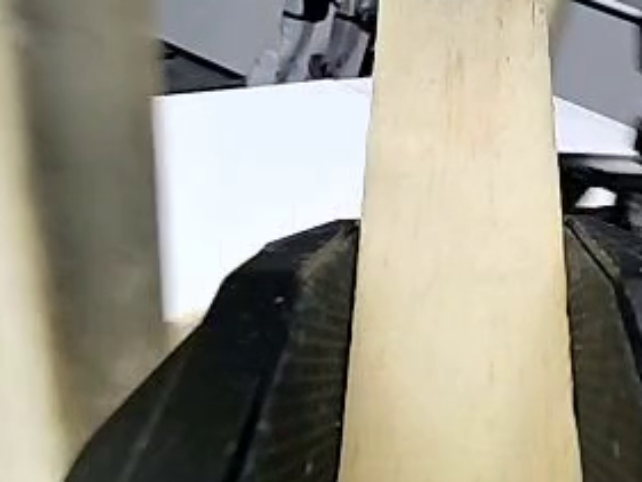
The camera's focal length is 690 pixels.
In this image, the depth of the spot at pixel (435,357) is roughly three inches.
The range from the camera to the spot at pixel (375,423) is three inches.
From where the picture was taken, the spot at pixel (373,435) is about three inches away.
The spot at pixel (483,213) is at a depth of four inches.
